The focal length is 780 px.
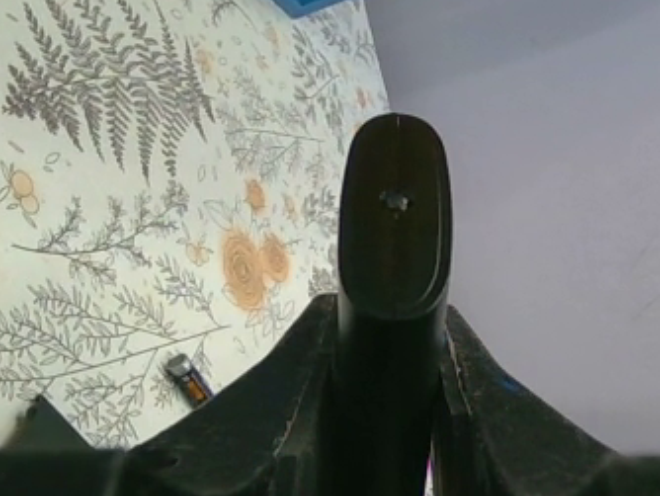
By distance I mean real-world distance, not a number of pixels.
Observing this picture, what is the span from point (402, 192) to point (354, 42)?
0.653 meters

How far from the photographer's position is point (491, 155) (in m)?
0.791

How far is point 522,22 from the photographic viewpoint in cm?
77.9

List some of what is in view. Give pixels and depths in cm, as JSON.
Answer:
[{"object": "black remote control", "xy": [394, 240], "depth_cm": 9.3}]

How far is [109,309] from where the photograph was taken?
0.315 meters

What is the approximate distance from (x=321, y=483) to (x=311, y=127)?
1.631 feet

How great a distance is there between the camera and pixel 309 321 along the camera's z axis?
5.02 inches

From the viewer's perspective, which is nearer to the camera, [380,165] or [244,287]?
[380,165]

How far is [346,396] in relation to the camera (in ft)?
0.321

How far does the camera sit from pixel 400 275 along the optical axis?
0.089m

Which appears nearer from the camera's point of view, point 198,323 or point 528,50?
point 198,323

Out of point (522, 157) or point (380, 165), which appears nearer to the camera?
point (380, 165)

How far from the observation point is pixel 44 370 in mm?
276

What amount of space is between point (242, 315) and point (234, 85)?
0.146 metres

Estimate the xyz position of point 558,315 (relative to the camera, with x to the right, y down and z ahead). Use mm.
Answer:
(229, 67, 761)

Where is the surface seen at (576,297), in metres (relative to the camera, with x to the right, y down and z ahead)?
(0.245, 0.049, 0.755)

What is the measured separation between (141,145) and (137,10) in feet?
0.248

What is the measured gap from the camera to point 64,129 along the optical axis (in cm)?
31.7
